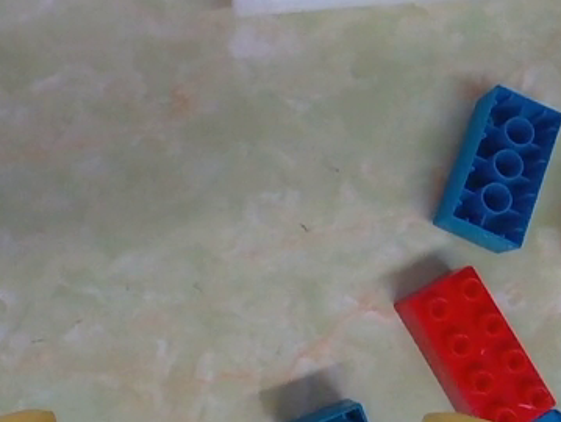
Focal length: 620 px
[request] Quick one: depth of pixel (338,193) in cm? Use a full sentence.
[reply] Pixel (338,193) appears at a camera distance of 27.4 cm.
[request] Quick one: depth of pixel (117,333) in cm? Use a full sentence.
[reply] Pixel (117,333) appears at a camera distance of 24.6 cm.
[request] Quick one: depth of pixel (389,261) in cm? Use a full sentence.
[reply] Pixel (389,261) appears at a camera distance of 27.1 cm.
